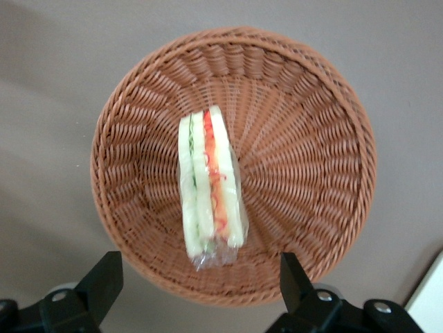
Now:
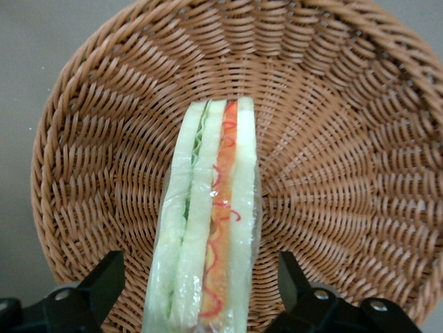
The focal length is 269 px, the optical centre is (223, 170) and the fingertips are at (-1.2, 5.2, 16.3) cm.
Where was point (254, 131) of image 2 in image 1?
[224, 126]
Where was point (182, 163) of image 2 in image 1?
[185, 156]
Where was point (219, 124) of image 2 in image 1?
[202, 127]
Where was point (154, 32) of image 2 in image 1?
[146, 82]
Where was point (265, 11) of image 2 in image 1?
[210, 52]
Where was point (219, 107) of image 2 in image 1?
[199, 117]
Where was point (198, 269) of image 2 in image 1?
[209, 209]
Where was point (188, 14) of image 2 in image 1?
[164, 67]
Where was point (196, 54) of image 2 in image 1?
[176, 87]
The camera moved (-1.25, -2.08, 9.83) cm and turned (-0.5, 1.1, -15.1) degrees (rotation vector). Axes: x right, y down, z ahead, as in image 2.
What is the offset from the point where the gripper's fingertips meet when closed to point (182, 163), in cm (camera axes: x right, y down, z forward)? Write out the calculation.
Match in image 1: (185, 156)
Lens distortion: small
Without the rotation = (185, 156) rotated by (0.5, -1.1, 15.1) degrees = (185, 144)
Shift in y = 144 - 163 = -19 px
Pixels from centre = 144 - 170 = -26 px
Depth = (focal length · move down - pixels from centre · move ahead) / shift = (269 · (-2.08) - (-26) · 9.83) / (-19) = (-559.52 - (-255.58)) / (-19) = -303.94 / (-19) = 16.0 cm
Right of the camera = (x - centre x) · depth / focal length = (182 - 223) · 16.0 / 269 = -2.4 cm
Down from the camera = (y - centre y) · depth / focal length = (163 - 170) · 16.0 / 269 = -0.4 cm
Offset = (right, down, depth) - fingertips = (-2.4, -0.4, 16.0) - (-1.2, 5.2, 16.3) = (-1.2, -5.6, -0.3) cm
Would closing now pinch that exact spot? no
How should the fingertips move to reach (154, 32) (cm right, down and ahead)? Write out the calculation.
Match in image 1: (146, 82)
Lens distortion: small
Without the rotation = (146, 82) rotated by (0.5, -1.1, 15.1) degrees = (166, 61)
Shift in y = 61 - 32 = 29 px
Pixels from centre = 61 - 170 = -109 px
Depth = (focal length · move down - pixels from centre · move ahead) / shift = (269 · (-2.08) - (-109) · 9.83) / 29 = (-559.52 - (-1071.47)) / 29 = 511.95 / 29 = 17.7 cm
Right of the camera = (x - centre x) · depth / focal length = (154 - 223) · 17.7 / 269 = -4.5 cm
Down from the camera = (y - centre y) · depth / focal length = (32 - 170) · 17.7 / 269 = -9.1 cm
Offset = (right, down, depth) - fingertips = (-4.5, -9.1, 17.7) - (-1.2, 5.2, 16.3) = (-3.3, -14.3, 1.4) cm
Would closing now pinch that exact spot? no
